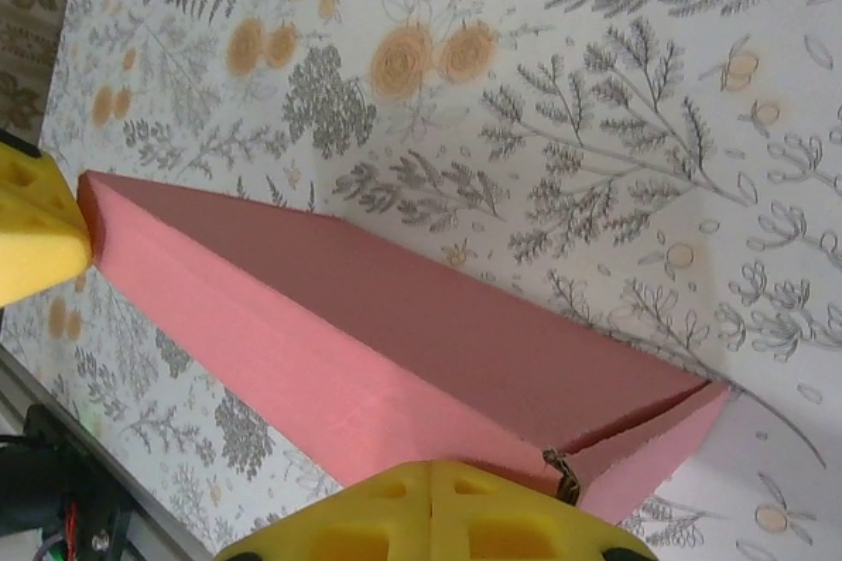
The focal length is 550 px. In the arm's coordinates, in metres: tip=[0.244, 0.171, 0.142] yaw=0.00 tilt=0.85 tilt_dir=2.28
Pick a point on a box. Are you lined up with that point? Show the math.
Box: pixel (393, 322)
Where the gripper would land if it went straight down: (645, 422)
Gap right in the image: about -0.025 m
Gap up in the image: about 0.030 m
Image right, in the arm's axes = (cos(yaw), sin(yaw)) = (cos(0.00), sin(0.00)) = (1.000, 0.000)
Image up, in the arm's axes = (-sin(yaw), cos(yaw)) = (0.000, 1.000)
Move = gap right * image right + gap up * image up = -0.025 * (1.000, 0.000) + 0.030 * (0.000, 1.000) = (-0.025, 0.030) m
Goal = tip + move = (0.244, 0.171) + (-0.025, 0.030) = (0.219, 0.201) m
Distance to move = sqrt((-0.025)^2 + 0.030^2) = 0.039 m
Lined up (within 0.02 m)? 0.039 >= 0.02, so no
